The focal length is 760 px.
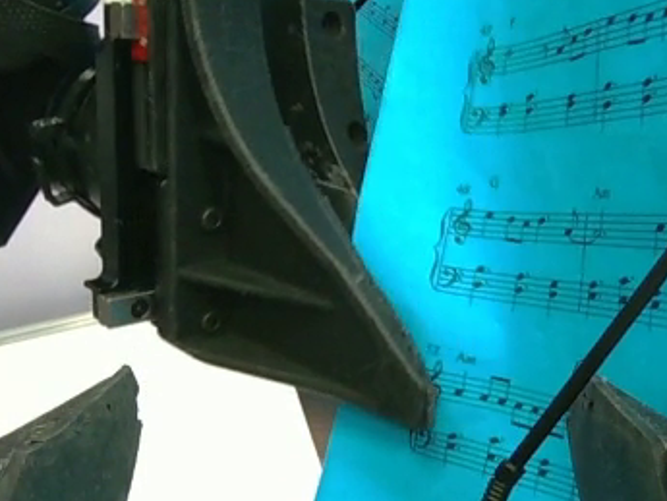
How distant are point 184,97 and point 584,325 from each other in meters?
0.12

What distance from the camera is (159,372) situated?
841mm

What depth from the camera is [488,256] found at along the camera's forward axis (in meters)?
0.18

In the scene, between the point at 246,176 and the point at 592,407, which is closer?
the point at 592,407

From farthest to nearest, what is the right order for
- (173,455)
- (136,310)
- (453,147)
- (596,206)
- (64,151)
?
(173,455)
(64,151)
(136,310)
(453,147)
(596,206)

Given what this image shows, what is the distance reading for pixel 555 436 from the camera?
15.6 cm

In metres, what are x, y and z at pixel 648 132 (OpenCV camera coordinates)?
(0.064, -0.024, 0.151)

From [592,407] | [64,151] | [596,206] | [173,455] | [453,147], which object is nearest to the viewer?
[592,407]

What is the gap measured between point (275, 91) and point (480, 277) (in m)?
0.08

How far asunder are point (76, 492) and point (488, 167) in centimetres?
11.5

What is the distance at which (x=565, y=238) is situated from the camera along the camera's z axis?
165mm

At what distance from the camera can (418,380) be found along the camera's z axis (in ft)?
0.58

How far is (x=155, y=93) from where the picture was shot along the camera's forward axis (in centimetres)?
20.4

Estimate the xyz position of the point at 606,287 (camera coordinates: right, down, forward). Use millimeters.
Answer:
(57, 8, 156)

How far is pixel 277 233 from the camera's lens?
7.91 inches

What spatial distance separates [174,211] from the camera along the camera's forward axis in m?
0.21

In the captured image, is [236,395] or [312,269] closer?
[312,269]

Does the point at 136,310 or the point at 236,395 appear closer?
the point at 136,310

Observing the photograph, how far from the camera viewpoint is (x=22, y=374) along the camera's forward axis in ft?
2.71

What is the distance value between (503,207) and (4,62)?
0.17 meters

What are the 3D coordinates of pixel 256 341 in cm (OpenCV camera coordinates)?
(-2.2, 2.6, 21.5)

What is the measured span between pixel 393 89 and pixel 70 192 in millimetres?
126

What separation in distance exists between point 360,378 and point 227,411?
25.38 inches
